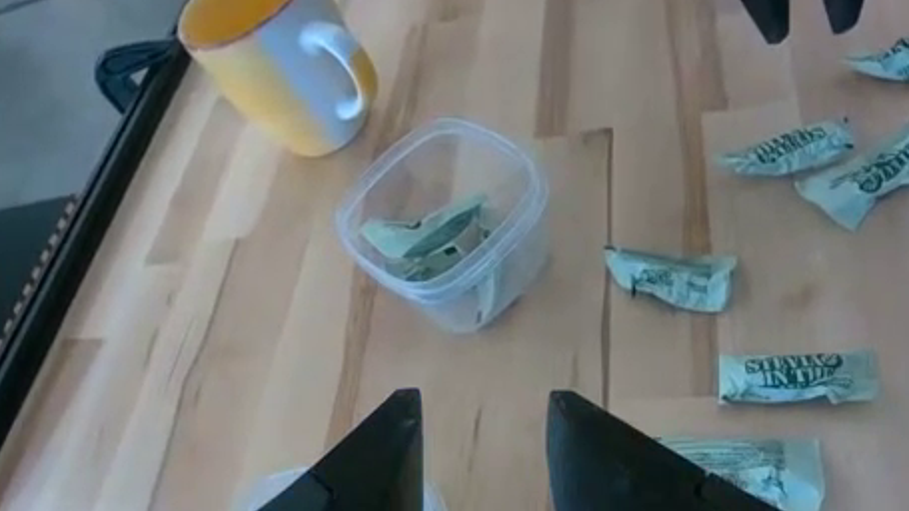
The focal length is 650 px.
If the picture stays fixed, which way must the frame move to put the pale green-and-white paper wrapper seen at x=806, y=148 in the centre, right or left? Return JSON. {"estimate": "right"}
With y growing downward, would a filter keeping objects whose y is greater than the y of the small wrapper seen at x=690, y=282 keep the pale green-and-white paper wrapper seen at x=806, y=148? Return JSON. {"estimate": "no"}
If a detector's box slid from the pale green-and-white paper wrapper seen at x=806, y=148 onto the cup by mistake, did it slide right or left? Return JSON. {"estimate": "left"}
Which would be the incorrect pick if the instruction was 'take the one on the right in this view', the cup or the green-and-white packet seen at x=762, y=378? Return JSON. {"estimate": "the cup"}
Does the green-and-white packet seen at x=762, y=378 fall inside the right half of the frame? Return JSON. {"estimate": "yes"}
